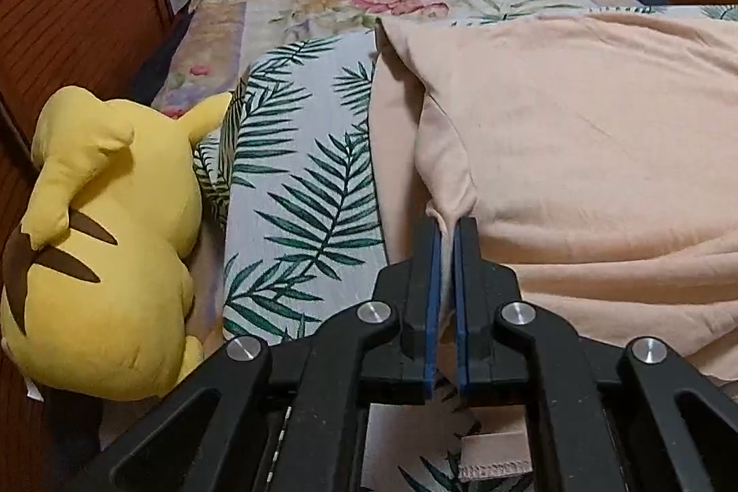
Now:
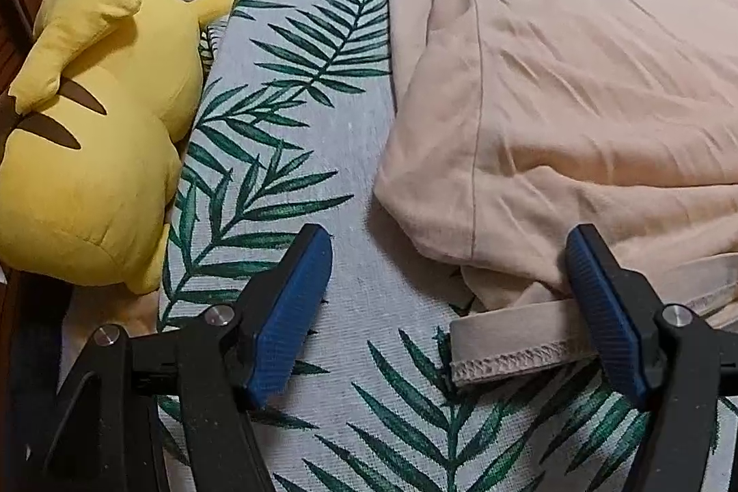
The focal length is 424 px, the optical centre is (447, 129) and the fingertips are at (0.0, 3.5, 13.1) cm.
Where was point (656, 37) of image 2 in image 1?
[621, 152]
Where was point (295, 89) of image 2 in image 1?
[305, 264]
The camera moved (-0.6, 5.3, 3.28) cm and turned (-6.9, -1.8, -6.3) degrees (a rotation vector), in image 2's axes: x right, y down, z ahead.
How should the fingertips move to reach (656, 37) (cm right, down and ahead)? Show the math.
In image 1: (621, 152)
Lens distortion: too large to triangulate
Depth ≈ 19.6 cm
Right of the camera ≈ 10.7 cm
Down from the camera ≈ -4.7 cm
From the fingertips = (right, down, depth) − fingertips = (10.7, -4.7, 19.6) − (0.0, 3.5, 13.1) = (10.7, -8.2, 6.5) cm
Between the fingers? no
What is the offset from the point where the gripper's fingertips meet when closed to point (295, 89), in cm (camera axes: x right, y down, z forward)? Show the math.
In image 1: (305, 264)
Lens distortion: too large to triangulate
Depth ≈ 17.4 cm
Right of the camera ≈ -6.6 cm
Down from the camera ≈ -1.7 cm
From the fingertips = (right, down, depth) − fingertips = (-6.6, -1.7, 17.4) − (0.0, 3.5, 13.1) = (-6.6, -5.2, 4.3) cm
Between the fingers? no
